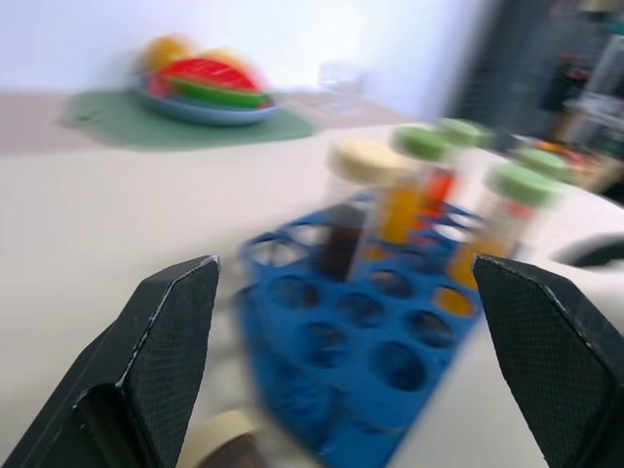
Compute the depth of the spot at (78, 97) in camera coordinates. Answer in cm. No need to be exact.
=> 50 cm.
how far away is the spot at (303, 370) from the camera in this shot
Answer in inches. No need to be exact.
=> 6 in.
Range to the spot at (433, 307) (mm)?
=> 215 mm.
